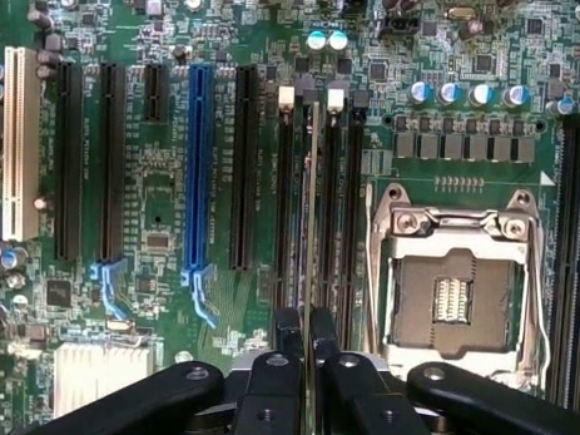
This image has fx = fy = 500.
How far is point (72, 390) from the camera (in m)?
0.228
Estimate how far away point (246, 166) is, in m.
0.220
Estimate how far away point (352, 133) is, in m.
0.216
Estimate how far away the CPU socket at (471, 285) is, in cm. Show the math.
Actual span ≈ 7.5 cm
Endpoints: (371, 281), (540, 289)
Span in pixels = √((540 - 371)² + (289 - 281)²) = 169 px
Distance from the camera = focal length · actual span / span in pixels = 500 · 7.5 / 169 = 22.2 cm
